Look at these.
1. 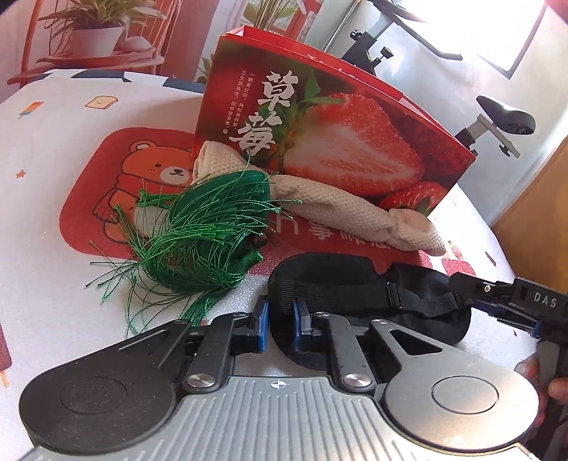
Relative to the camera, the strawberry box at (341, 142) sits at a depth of 238 mm.
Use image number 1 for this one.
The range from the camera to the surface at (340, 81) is 194 mm.
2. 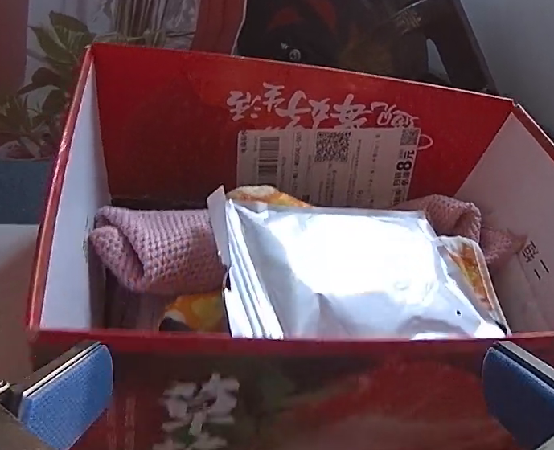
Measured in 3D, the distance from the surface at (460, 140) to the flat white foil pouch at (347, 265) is 180 mm.
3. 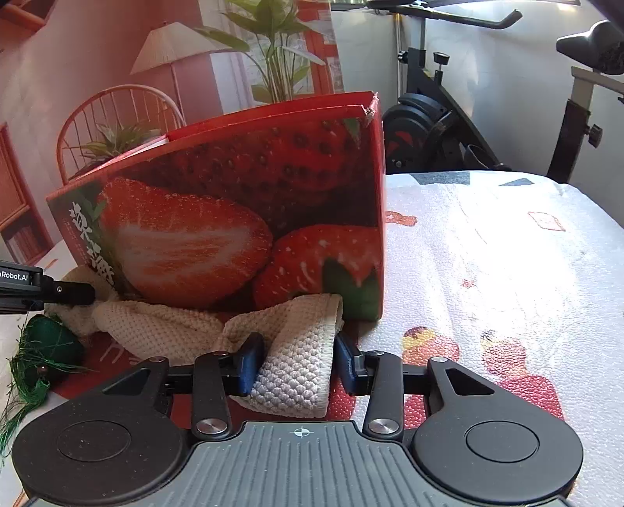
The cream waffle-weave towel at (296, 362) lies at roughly 113 mm from the camera.
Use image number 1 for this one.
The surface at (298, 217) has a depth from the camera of 249 mm.
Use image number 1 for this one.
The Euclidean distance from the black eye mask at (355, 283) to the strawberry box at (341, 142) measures 134 mm.
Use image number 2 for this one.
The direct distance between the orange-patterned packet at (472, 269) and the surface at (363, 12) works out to 844 mm.
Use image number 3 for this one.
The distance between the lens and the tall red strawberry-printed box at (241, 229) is 163 mm.
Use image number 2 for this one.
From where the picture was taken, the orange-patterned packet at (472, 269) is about 356 mm away.
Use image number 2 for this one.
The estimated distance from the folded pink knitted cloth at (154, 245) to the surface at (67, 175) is 63 mm.
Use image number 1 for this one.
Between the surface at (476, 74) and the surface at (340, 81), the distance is 1132 mm.
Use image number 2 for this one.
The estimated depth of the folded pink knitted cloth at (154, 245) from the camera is 300 mm.
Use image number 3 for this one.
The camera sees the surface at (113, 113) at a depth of 594 mm.
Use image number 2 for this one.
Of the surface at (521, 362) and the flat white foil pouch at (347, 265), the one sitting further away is the flat white foil pouch at (347, 265).
